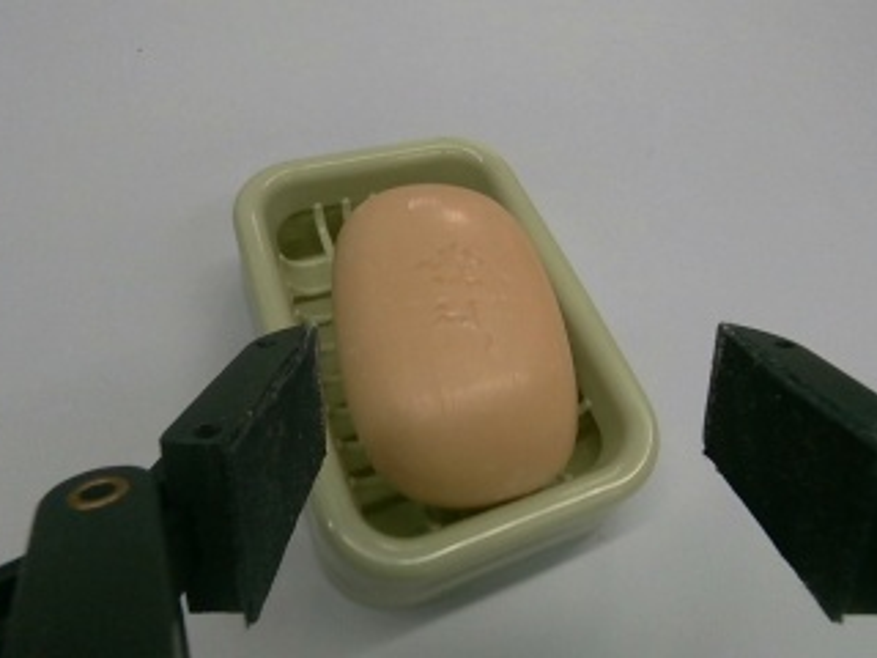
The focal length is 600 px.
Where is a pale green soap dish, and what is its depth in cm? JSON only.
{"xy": [401, 549], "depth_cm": 12.4}
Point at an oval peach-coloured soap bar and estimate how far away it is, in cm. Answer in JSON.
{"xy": [450, 324], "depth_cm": 13.9}
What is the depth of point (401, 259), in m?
0.15
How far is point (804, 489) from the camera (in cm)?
7.8
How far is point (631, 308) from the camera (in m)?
0.20
